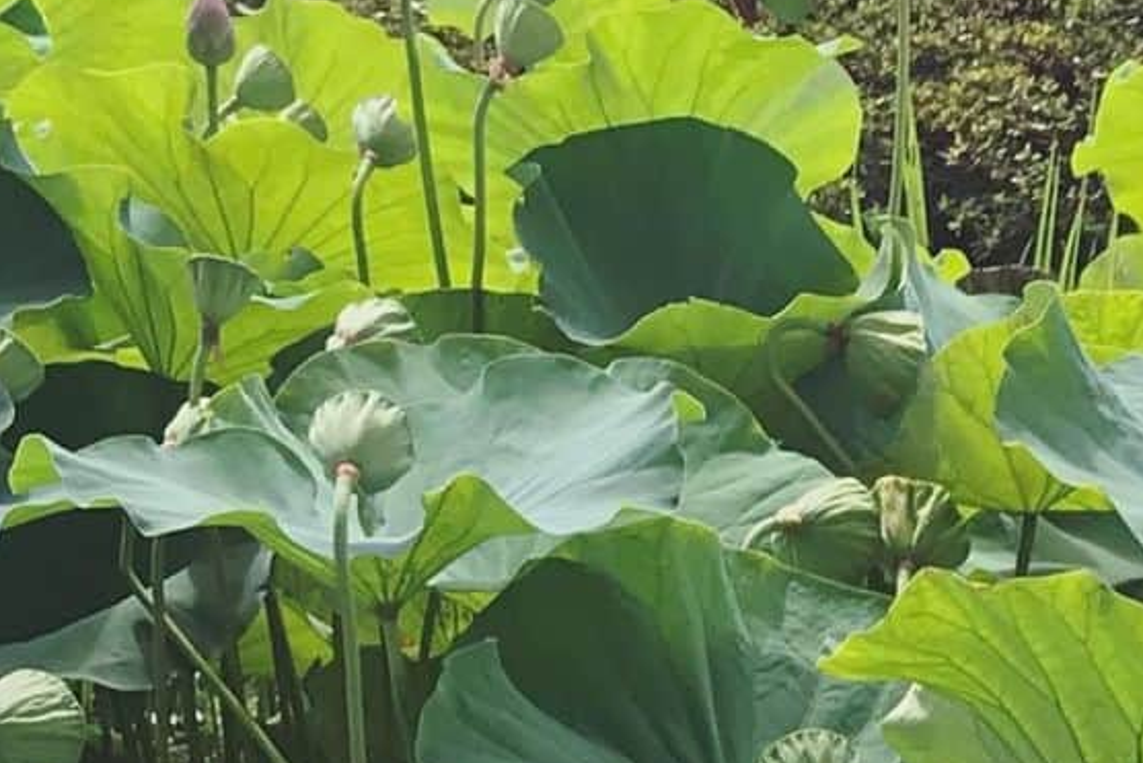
Operator: what is distance of the large green lotus leaf located at (455, 478) to the camera
Roughly is fine.
Robot: 2.3 meters or so.
Operator: How far away does pixel (615, 93) sit from the point where this was shot? Roughly is fine.
Robot: It's about 3.0 meters away.
Operator: Guess how far pixel (570, 83) is from the lens. Roughly is fine.
Robot: Somewhere near 3.0 meters.
Operator: distance from camera to pixel (255, 167)? Roughly is fine.
Robot: It's 2.9 meters away.
Operator: Tell me the distance from the viewpoint to pixel (763, 344). Roughly is fine.
Robot: It's about 2.7 meters away.
Operator: what's the real distance pixel (570, 83) to the large green lotus leaf located at (455, 478)
Roughly is fine.
Robot: Looks like 0.8 meters.
Operator: How distant is pixel (615, 93) from pixel (763, 344)? Roughly is fine.
Robot: ~0.4 meters
